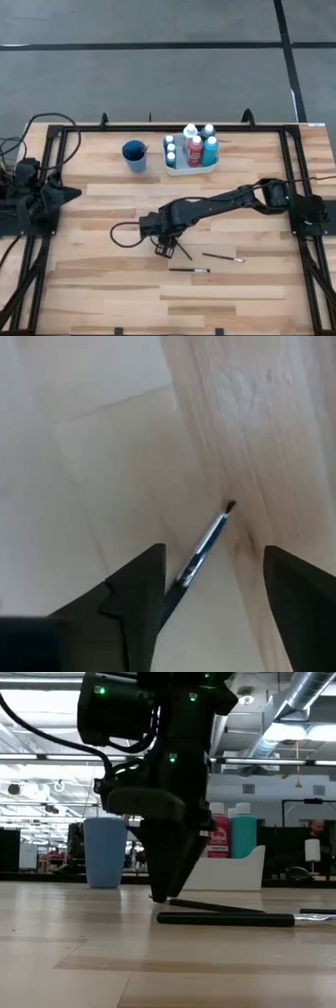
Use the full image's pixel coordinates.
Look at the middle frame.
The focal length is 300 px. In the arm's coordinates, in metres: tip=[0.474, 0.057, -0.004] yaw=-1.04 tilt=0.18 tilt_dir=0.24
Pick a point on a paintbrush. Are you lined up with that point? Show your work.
Paintbrush: at (200, 552)
Where the gripper would land: (214, 552)
Error right in the image ≈ -0.005 m
Error up in the image ≈ -0.001 m
Image right, in the arm's axes = (cos(yaw), sin(yaw)) = (cos(-1.04), sin(-1.04)) = (0.506, -0.862)
Image up, in the arm's axes = (-sin(yaw), cos(yaw)) = (0.862, 0.506)
Move = error right × image right + error up × image up = -0.005 × (0.506, -0.862) + (-0.001) × (0.862, 0.506) = (-0.003, 0.004) m
Goal = tip + move = (0.474, 0.057) + (-0.003, 0.004) = (0.471, 0.061) m
Length of the move = √((-0.003)² + 0.004²) = 0.005 m
Lined up (within 0.02 m)? 0.005 < 0.02, so yes
